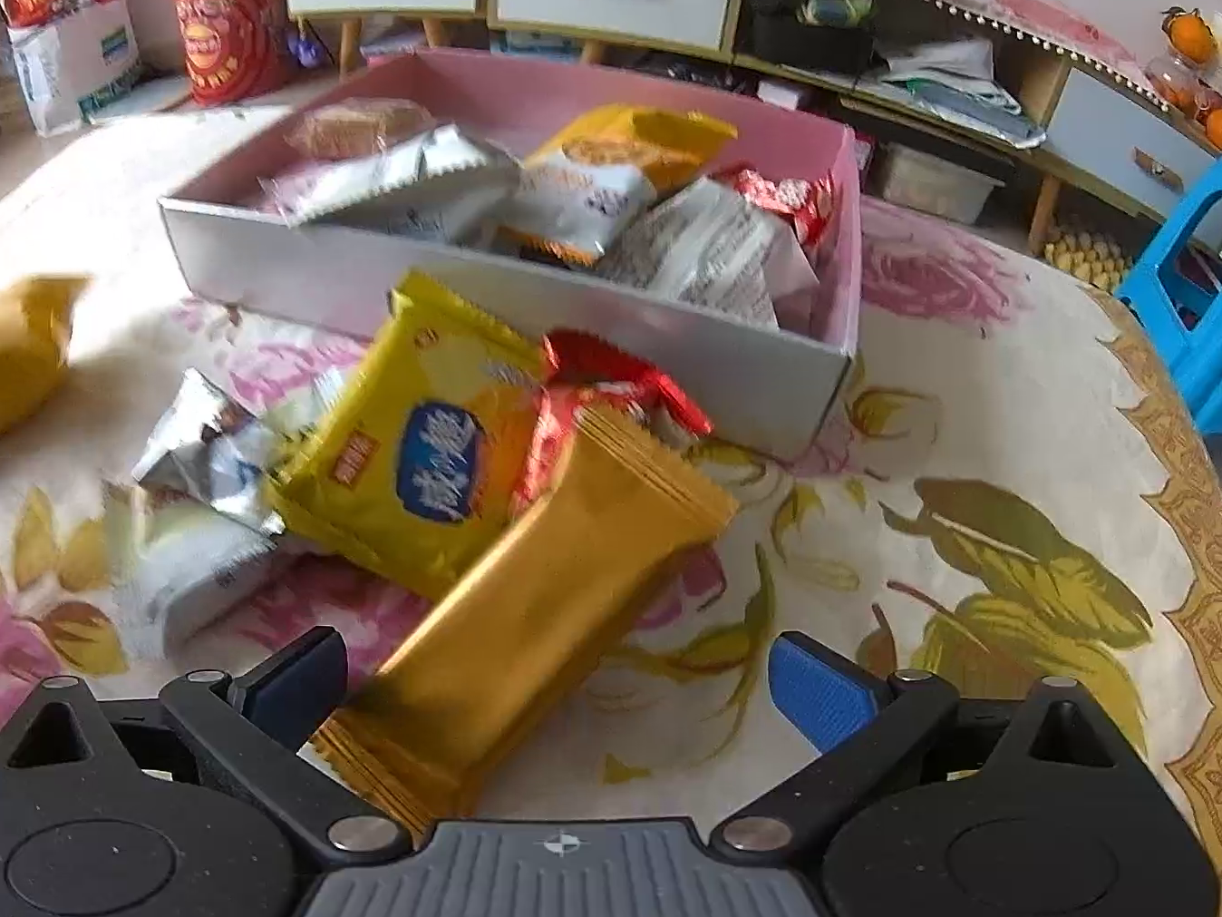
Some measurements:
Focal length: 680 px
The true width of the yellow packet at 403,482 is 0.049 m.
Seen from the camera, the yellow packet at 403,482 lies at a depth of 0.156 m.
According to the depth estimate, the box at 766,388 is 0.184 m from the camera.
